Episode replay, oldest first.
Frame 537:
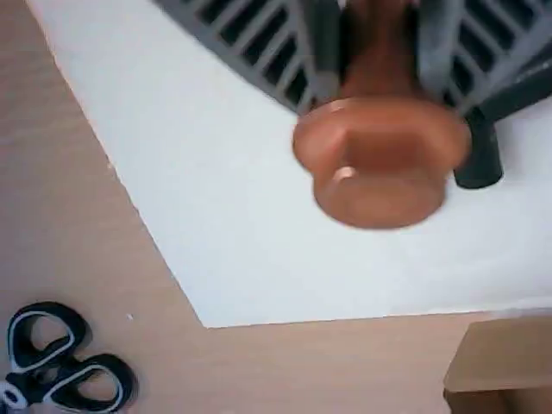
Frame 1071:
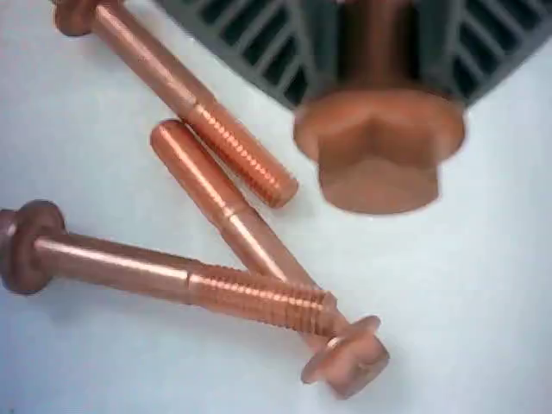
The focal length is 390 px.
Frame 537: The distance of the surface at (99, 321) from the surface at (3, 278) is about 6.6 cm.
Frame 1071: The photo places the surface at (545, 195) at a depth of 20.4 cm.
